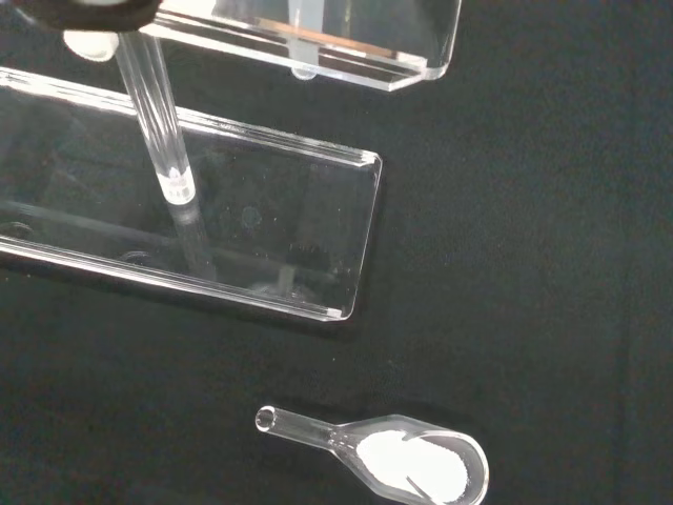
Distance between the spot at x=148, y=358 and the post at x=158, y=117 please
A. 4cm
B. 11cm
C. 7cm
B. 11cm
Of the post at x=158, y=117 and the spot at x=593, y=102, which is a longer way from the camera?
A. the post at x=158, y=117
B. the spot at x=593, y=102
B. the spot at x=593, y=102
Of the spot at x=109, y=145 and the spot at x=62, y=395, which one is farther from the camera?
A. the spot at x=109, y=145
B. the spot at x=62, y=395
A. the spot at x=109, y=145
